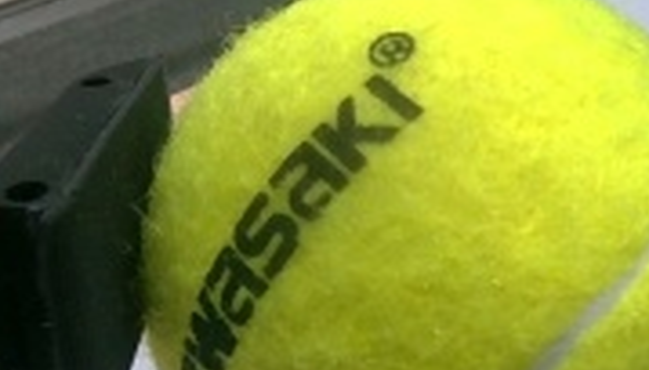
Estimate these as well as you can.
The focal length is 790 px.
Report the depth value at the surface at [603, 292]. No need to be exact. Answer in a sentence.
The camera is 7 cm from the surface at [603, 292].
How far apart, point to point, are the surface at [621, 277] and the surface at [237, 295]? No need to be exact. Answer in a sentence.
It comes to 4 cm.
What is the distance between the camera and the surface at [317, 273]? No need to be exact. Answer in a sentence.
It's about 7 cm away.
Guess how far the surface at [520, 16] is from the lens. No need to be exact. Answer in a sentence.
The camera is 8 cm from the surface at [520, 16].
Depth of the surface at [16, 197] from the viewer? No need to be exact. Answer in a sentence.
Its depth is about 8 cm.
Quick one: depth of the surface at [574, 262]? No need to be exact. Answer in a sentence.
The depth is 7 cm.
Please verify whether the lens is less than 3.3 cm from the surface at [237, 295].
no
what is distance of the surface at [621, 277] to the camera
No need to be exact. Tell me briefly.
Roughly 7 cm.
